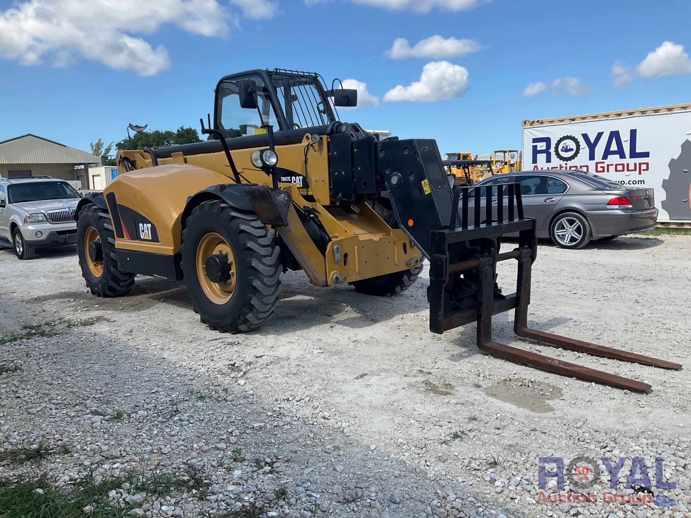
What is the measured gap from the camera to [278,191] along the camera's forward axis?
5.31 m

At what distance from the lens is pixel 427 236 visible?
511 cm

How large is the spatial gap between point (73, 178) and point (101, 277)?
4688cm

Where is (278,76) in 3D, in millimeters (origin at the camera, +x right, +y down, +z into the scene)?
(-767, -2084, 6391)

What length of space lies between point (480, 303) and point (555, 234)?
7559 millimetres

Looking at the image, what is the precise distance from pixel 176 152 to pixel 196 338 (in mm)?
2974

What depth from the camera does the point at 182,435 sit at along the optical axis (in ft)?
11.7

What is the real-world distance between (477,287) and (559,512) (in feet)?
7.58

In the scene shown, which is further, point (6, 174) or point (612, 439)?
point (6, 174)

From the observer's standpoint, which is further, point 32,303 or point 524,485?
point 32,303

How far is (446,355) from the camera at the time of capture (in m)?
4.90

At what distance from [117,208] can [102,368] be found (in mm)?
2803

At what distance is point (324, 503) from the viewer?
111 inches

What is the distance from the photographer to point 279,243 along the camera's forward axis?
562cm

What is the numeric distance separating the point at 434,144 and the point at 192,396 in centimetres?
310

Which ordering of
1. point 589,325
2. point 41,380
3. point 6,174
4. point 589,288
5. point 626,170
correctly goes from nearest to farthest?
point 41,380, point 589,325, point 589,288, point 626,170, point 6,174

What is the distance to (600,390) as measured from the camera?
4.03 metres

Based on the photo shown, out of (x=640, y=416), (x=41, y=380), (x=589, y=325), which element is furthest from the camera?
(x=589, y=325)

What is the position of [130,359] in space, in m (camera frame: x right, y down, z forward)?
(-1.94, 0.91, 5.06)

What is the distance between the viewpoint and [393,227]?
239 inches

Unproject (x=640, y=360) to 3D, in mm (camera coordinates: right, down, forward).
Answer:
(2382, 822, 4523)

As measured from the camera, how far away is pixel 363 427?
11.8 ft

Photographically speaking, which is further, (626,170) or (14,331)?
(626,170)
